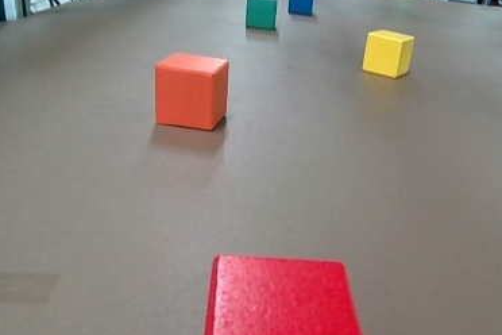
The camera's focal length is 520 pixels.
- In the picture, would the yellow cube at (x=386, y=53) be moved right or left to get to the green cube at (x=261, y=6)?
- Left
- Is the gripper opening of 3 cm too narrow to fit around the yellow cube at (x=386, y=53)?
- Yes
